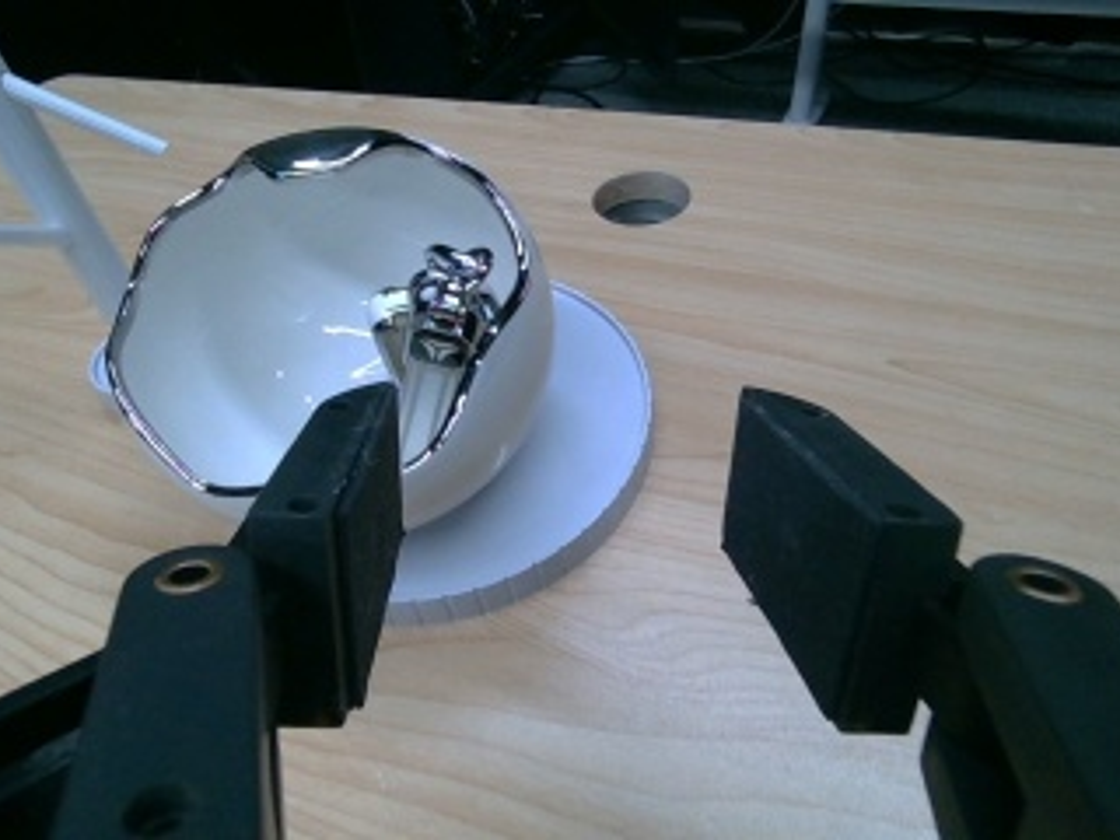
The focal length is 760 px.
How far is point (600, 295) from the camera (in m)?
0.345
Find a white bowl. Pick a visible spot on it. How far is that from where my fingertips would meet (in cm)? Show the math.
Where the fingertips would meet: at (563, 464), depth ~ 11.2 cm
White bowl: at (285, 285), depth ~ 28.0 cm
Ahead = object depth - fingertip depth = 28.0 - 11.2 = 16.8 cm
Right of the fingertips ~ -8.9 cm
Down from the fingertips ~ -5.6 cm
Straight-line distance = sqrt(ahead**2 + right**2 + down**2) = sqrt(16.8**2 + (-8.9)**2 + (-5.6)**2) = 19.8 cm
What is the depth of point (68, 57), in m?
1.020
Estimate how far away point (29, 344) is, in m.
0.391
